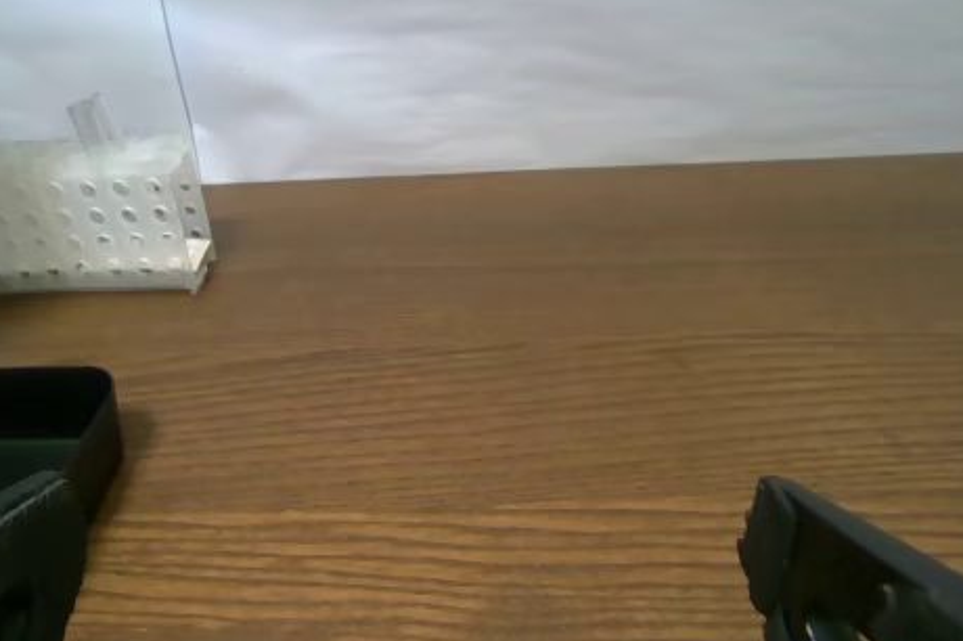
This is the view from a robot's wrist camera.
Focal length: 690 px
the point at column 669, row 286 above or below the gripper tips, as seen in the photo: above
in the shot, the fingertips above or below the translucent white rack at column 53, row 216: below
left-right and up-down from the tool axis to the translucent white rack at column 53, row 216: 244 millimeters to the left, 89 millimeters down
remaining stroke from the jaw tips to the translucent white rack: 349 millimeters
